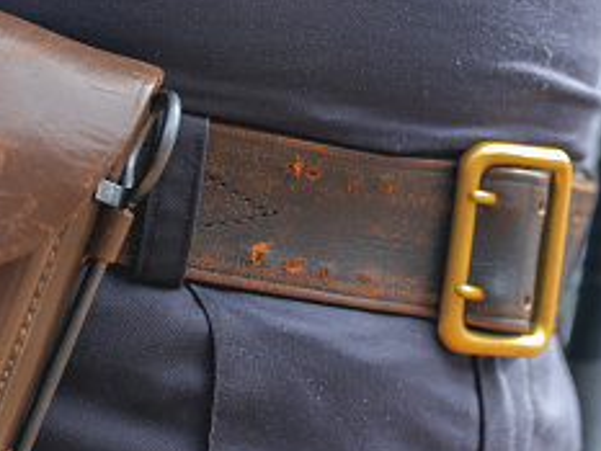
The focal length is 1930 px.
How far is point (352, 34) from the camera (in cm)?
53.0
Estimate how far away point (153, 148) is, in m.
0.500
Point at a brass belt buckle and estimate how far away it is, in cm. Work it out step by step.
Location: (463, 251)
Edges: (486, 354), (519, 145)
Size in pixels = √((519 - 486)² + (354 - 145)²) = 212 px
Real size ≈ 6.0 cm
Depth = focal length × real size / size in pixels = 1930 × 6.0 / 212 = 54.6 cm
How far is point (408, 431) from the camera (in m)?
0.546
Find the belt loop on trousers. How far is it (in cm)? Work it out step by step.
Location: (174, 210)
Edges: (153, 284), (197, 117)
Size in pixels = √((197 - 153)² + (284 - 117)²) = 173 px
Real size ≈ 4.6 cm
Depth = focal length × real size / size in pixels = 1930 × 4.6 / 173 = 51.3 cm
